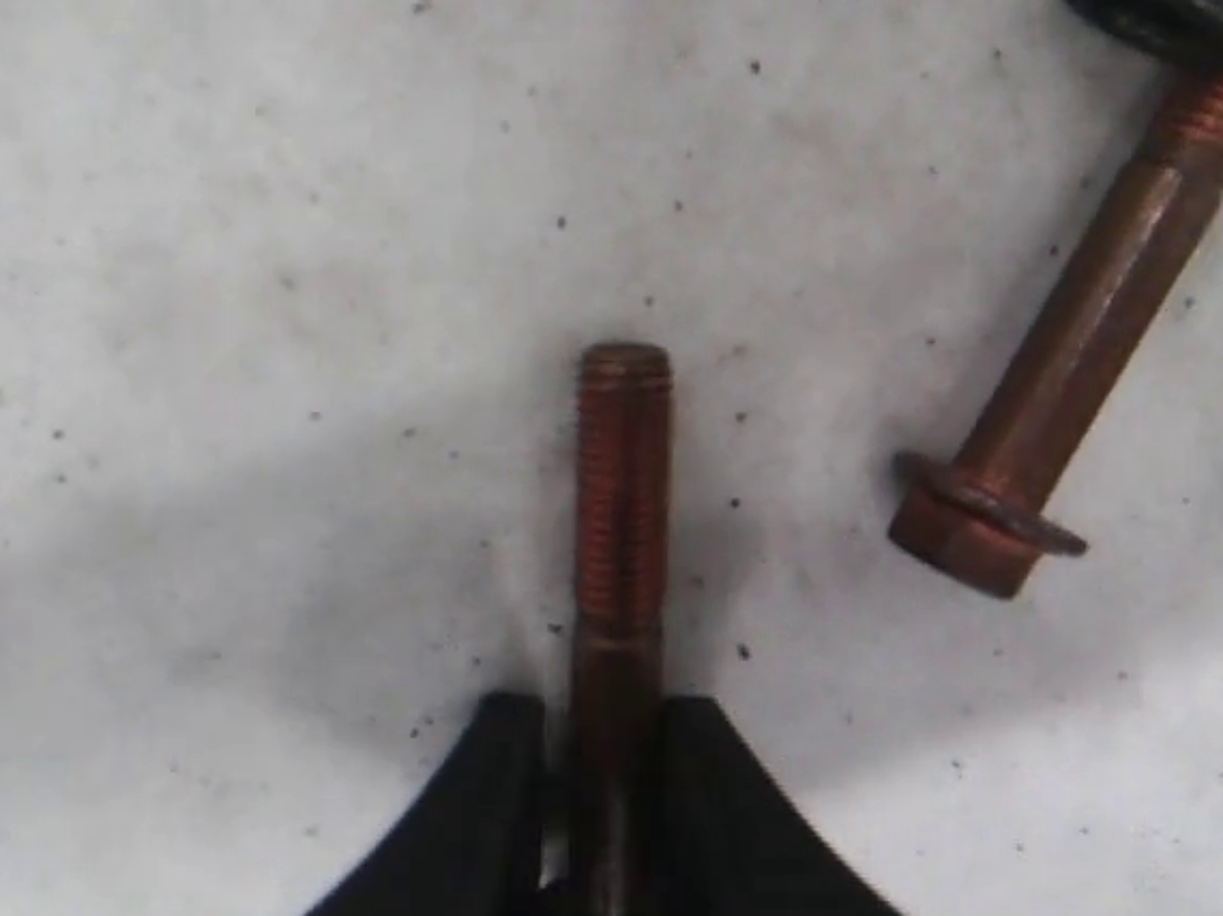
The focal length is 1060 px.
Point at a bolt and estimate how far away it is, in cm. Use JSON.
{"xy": [970, 520], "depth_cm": 10.3}
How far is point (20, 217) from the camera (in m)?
0.090
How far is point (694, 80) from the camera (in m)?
0.095
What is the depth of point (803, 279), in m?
0.104
